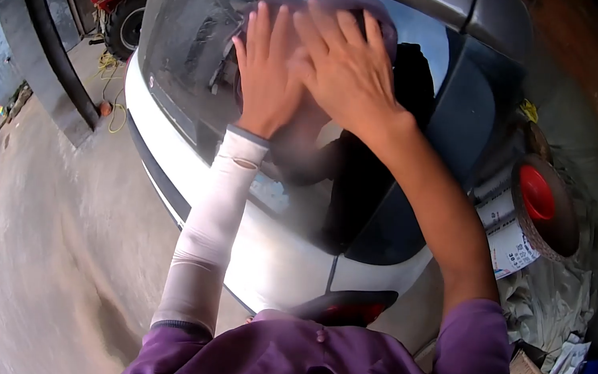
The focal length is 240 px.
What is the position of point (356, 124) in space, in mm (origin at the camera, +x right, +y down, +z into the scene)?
(59, -64, 238)

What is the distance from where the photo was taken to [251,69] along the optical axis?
280 mm

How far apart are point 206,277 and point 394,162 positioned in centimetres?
26.8

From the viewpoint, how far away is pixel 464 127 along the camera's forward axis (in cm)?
23.6

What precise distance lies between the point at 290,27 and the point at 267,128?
0.13 m

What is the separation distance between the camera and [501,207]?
1.29 metres

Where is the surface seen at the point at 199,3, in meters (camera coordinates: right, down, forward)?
(-0.175, -0.324, 0.314)

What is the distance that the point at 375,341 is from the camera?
254 millimetres

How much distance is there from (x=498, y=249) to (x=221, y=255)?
5.358 ft

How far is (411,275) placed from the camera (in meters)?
0.50

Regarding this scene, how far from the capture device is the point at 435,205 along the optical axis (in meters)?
0.23

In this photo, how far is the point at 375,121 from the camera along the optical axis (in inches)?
8.92

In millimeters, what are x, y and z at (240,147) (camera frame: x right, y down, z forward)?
(-72, -49, 292)

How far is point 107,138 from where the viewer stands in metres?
1.67

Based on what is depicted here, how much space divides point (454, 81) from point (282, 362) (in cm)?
35.2

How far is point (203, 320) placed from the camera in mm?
232
